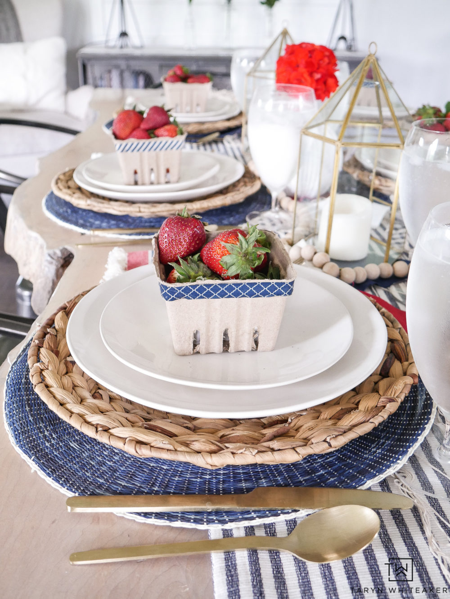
**Question:** What is the true 3D distance from the white dinner plate at column 227, row 400 to the gold spoon at column 301, row 541?
**Answer:** 12.1 cm

**Question:** How far is the woven wicker charger at column 213, row 432 from where the picture was taken?
**Answer:** 63.1 cm

**Question:** Give the depth of the navy blue woven placemat at column 169, row 476 relative to the camera.
**Answer:** 61.8 cm

